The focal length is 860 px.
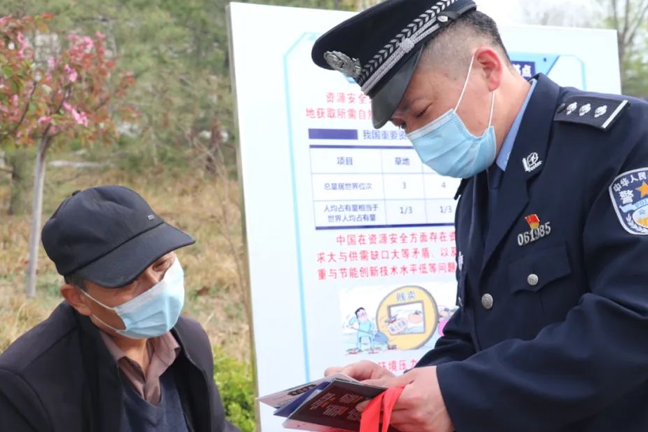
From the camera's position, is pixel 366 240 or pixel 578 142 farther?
pixel 366 240

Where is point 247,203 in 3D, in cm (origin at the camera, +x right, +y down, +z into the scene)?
(-24, -4, 273)

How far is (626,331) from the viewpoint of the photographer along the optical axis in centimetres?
148

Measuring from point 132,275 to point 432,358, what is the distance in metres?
0.76

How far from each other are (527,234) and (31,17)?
347 centimetres

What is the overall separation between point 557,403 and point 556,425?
6 centimetres

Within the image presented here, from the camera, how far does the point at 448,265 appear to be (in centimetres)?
312

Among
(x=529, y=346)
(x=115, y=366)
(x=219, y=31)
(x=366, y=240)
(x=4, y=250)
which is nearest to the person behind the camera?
(x=529, y=346)

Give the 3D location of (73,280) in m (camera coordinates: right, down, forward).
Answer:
(-0.65, 0.17, 2.24)

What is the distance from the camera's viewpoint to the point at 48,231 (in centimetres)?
220

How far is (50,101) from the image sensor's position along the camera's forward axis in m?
4.54

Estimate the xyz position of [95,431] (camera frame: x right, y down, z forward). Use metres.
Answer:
(-0.57, 0.54, 2.15)

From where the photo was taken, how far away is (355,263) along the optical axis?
292cm

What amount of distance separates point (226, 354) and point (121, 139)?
1.89 meters

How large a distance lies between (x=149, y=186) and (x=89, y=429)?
4.63 m

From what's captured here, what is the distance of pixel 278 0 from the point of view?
21.6 feet

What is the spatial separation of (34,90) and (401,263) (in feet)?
6.29

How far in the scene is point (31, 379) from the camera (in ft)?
6.87

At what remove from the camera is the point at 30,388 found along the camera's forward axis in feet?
6.82

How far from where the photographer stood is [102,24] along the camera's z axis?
229 inches

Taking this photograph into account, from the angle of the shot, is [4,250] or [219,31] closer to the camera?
[4,250]

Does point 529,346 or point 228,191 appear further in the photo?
point 228,191

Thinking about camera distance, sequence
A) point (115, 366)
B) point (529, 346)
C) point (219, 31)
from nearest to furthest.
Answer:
point (529, 346) < point (115, 366) < point (219, 31)
